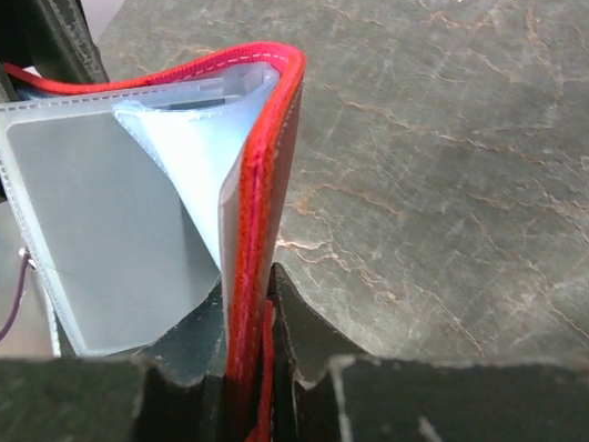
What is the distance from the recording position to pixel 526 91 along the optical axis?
0.24m

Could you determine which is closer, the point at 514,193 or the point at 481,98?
the point at 514,193

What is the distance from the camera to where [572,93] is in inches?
9.01

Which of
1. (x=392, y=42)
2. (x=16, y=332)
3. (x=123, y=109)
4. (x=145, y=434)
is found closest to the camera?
(x=145, y=434)

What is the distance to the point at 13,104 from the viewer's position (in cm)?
10.5

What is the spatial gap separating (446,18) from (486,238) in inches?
5.47

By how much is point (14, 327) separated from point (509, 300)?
47.8cm

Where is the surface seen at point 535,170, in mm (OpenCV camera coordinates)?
(110, -23, 227)

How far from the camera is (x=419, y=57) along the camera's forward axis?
0.948 feet

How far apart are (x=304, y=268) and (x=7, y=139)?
20.1 cm

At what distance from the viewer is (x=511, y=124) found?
0.24 m

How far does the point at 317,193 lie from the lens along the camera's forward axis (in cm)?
30.1

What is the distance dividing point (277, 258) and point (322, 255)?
33 mm

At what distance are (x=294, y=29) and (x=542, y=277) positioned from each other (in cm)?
25.7

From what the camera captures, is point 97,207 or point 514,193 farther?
point 514,193

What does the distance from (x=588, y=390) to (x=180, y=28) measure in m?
0.52

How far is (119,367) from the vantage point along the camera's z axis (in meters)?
0.03

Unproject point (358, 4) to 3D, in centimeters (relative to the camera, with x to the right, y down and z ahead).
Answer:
(4.4, -15.1, 33.6)

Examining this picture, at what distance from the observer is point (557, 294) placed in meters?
0.20

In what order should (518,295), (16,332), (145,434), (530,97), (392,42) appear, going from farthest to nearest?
(16,332)
(392,42)
(530,97)
(518,295)
(145,434)

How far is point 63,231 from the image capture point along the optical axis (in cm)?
11.9

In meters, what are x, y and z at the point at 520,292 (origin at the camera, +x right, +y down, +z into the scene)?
(0.097, 0.031, 0.214)
